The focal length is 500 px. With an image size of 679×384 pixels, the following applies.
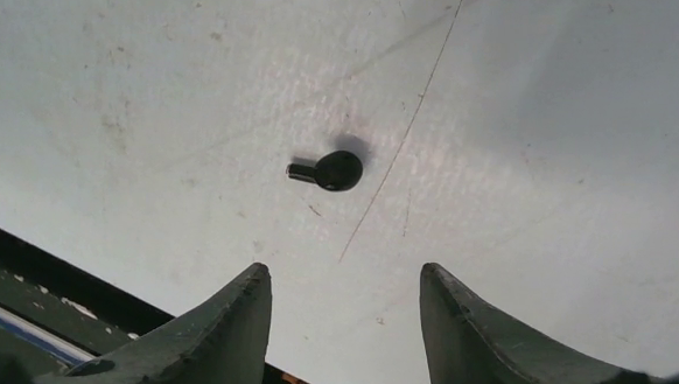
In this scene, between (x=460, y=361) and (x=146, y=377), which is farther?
(x=460, y=361)

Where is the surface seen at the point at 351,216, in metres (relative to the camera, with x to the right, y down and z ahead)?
(0.005, 0.010, 0.203)

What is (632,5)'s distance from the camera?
0.441 feet

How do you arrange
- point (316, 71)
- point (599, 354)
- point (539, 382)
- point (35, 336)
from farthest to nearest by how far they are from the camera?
1. point (35, 336)
2. point (599, 354)
3. point (316, 71)
4. point (539, 382)

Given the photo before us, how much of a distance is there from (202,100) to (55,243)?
0.148m

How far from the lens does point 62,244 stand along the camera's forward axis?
27.7cm

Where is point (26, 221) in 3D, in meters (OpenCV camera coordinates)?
(-0.173, 0.016, 0.277)

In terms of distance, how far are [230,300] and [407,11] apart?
0.101 metres

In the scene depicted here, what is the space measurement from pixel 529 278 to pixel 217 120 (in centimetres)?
13.6

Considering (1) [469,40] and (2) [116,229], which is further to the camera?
(2) [116,229]

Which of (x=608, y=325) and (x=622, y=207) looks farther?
(x=608, y=325)

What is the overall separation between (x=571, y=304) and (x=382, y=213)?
0.266 feet

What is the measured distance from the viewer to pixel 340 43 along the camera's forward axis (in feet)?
0.547

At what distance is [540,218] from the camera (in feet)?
0.577

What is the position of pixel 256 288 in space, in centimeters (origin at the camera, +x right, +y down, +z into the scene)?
(-2.1, 2.4, 12.4)

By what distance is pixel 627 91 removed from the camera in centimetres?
14.6

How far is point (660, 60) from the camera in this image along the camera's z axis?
0.139 m

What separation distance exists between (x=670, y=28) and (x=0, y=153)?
286 mm

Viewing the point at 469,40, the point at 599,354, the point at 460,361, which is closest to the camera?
the point at 460,361

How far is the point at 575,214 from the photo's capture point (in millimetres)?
171

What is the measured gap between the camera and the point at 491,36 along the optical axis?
15.0cm

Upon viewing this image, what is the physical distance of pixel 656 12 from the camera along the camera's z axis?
0.134 meters
